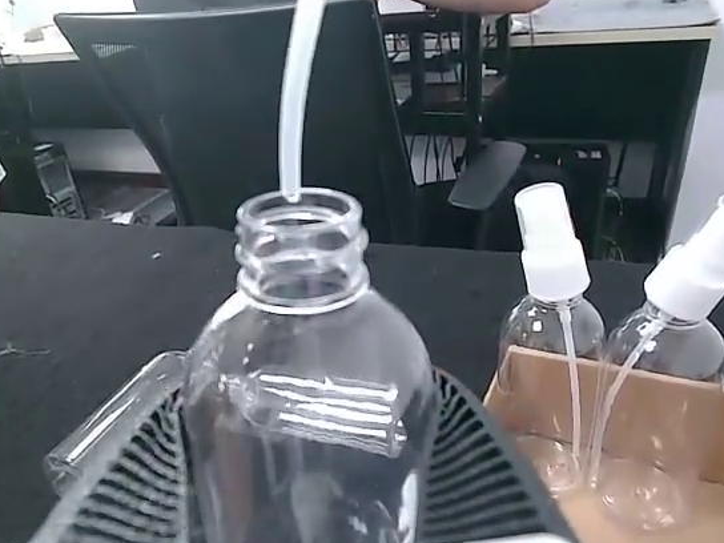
Question: Compare the depth of the spot at pixel column 499, row 502 and the spot at pixel column 124, row 249. Which is farther?
Answer: spot at pixel column 124, row 249

Question: Looking at this photo, what's the depth of the spot at pixel column 132, row 186 (m)? Roughly is fine. Number only.
Answer: 2.28

Question: In the actual world, the spot at pixel column 499, row 502 is how far from the spot at pixel column 563, row 352 (m)? Roughly is fine. Number only.
Answer: 0.18

